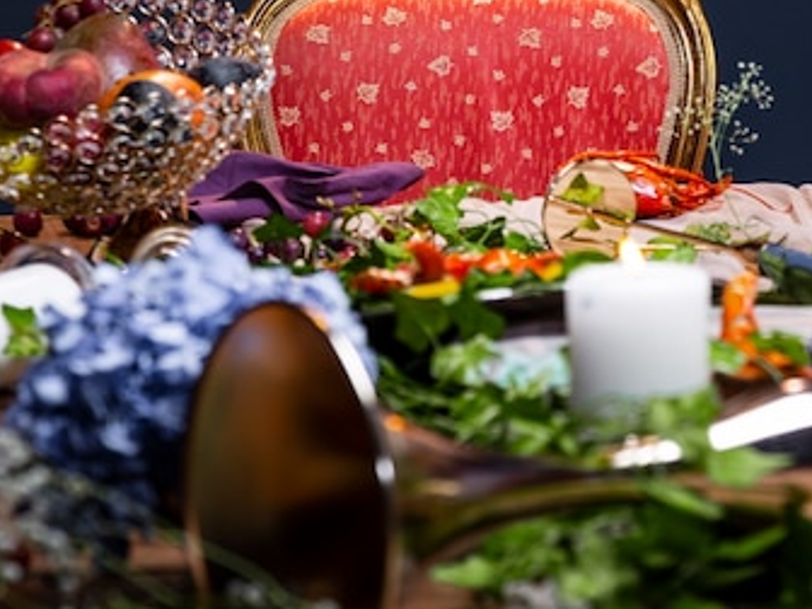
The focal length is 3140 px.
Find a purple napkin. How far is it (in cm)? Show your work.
Position in the image: (291, 187)
Edges: (189, 194), (424, 172)
Span in the image = sqrt((424 - 189)^2 + (194 - 172)^2) = 236 px
True span: about 18.4 cm
Distance from the camera = focal length * true span / span in the image = 3140 * 18.4 / 236 = 244.8 cm
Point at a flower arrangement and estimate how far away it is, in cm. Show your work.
Position in the image: (146, 373)
Edges: (49, 465), (252, 267)
Span in the image = sqrt((252 - 49)^2 + (465 - 267)^2) = 284 px
True span: about 13.5 cm
Distance from the camera = focal length * true span / span in the image = 3140 * 13.5 / 284 = 149.3 cm
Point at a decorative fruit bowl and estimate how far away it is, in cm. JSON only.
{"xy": [134, 117], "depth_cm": 202.1}
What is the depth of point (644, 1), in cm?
313.4
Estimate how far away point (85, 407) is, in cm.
149.3
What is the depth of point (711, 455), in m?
1.402
